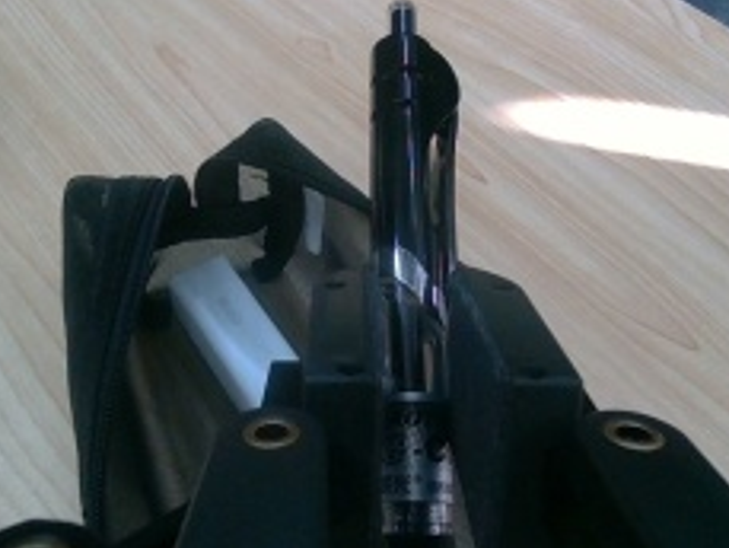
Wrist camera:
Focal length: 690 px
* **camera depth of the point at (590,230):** 269 millimetres
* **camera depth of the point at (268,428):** 75 millimetres
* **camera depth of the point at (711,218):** 281 millimetres
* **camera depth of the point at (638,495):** 64 millimetres
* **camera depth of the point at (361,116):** 292 millimetres
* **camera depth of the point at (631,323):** 245 millimetres
